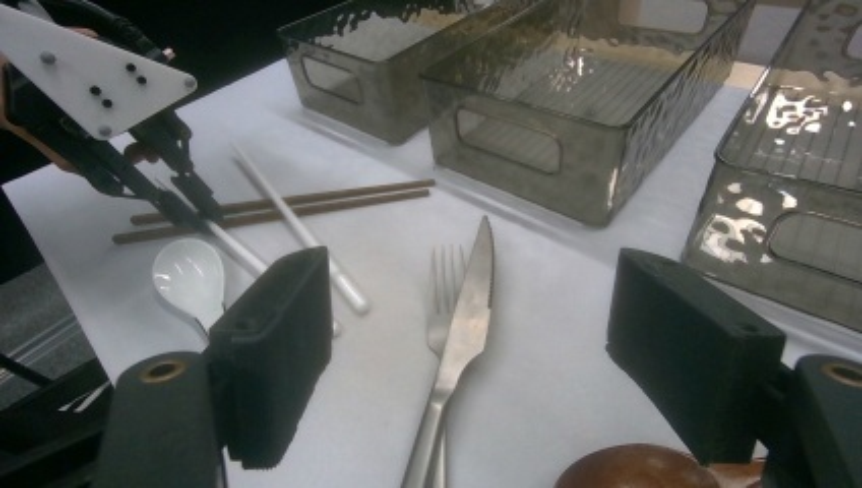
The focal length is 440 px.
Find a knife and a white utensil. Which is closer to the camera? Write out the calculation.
Knife: pixel (468, 330), depth: about 23.0 cm
White utensil: pixel (188, 267), depth: about 29.4 cm
Depths: 23.0 < 29.4
Answer: knife
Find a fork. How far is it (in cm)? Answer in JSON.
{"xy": [448, 269], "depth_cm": 28.4}
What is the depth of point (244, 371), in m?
0.064
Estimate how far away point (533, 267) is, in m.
0.275
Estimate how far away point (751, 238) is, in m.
0.220
